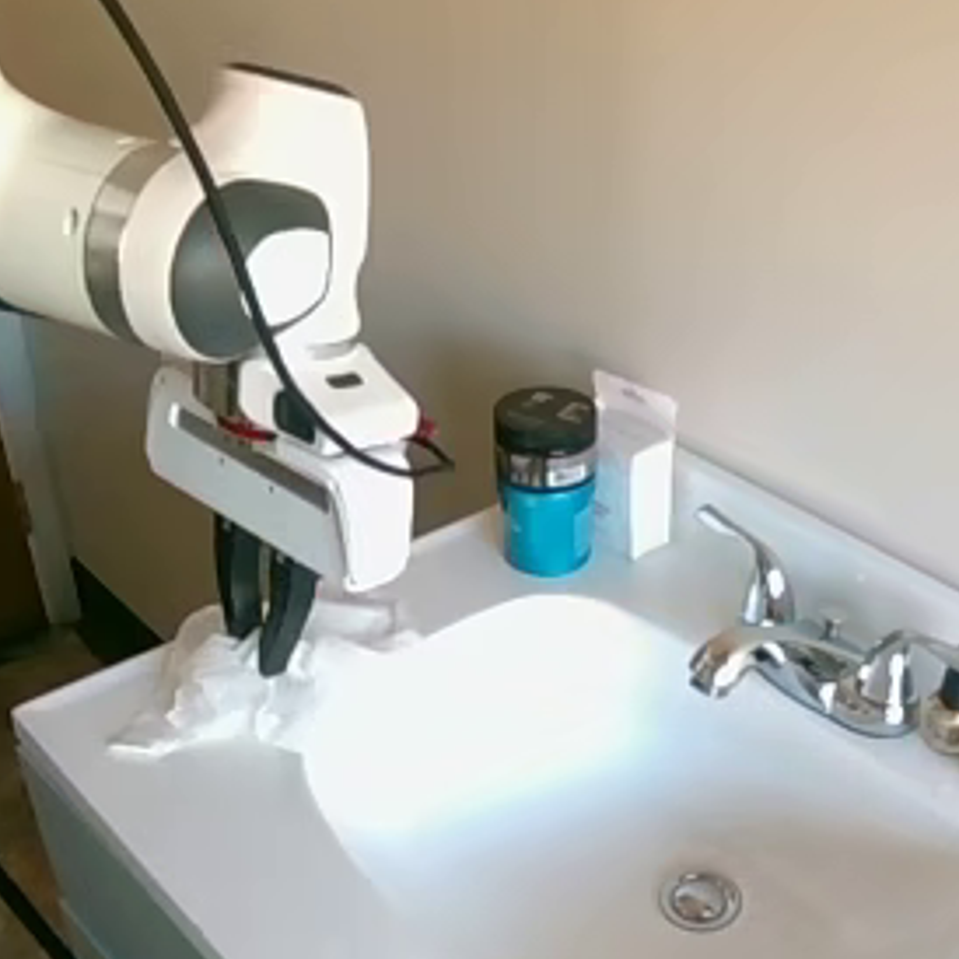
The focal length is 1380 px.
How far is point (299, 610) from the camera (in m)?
0.812
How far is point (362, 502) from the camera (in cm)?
72.6
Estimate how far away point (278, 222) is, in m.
0.631
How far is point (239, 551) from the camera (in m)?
0.825
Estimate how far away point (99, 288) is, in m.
0.623
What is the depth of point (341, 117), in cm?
68.6
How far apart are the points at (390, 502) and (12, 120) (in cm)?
25.1
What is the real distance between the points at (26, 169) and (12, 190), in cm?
1.1
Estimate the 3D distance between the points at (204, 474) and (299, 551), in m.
0.090
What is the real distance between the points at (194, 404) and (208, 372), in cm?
6.9
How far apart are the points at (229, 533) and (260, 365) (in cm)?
13.8
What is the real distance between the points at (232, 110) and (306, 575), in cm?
26.2
